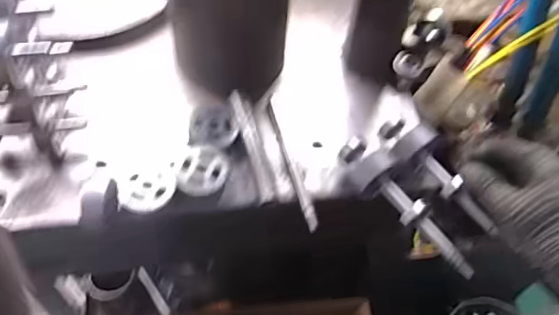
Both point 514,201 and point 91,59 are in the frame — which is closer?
point 514,201

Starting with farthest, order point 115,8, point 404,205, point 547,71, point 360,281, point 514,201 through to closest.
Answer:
point 360,281 > point 115,8 > point 547,71 > point 404,205 > point 514,201

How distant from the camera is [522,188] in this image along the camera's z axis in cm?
39.7

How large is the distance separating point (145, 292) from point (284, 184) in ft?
1.41

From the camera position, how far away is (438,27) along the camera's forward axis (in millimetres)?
589

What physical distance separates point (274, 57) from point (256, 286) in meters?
0.44

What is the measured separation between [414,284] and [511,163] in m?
0.49

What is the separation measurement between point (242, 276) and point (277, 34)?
0.46 m

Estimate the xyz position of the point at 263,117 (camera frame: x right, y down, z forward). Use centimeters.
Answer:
(-1.7, -4.5, 57.7)

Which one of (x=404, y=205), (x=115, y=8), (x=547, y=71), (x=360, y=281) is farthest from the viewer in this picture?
(x=360, y=281)

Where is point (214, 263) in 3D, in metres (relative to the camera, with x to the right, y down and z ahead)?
(-0.113, 0.185, 0.900)

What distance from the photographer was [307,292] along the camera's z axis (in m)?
0.88

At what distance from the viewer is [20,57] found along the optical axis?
1.420ft

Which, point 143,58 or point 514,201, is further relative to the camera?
point 143,58

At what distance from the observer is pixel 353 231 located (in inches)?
33.92

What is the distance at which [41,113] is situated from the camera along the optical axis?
0.47 meters

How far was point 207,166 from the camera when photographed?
0.51 meters

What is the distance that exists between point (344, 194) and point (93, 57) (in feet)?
1.09

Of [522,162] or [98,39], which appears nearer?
[522,162]

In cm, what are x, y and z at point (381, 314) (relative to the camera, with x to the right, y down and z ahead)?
(17.2, 26.5, 87.4)

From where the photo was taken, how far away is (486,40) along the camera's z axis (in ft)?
2.04

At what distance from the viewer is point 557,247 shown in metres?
0.37

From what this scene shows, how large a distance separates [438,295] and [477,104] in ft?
1.04
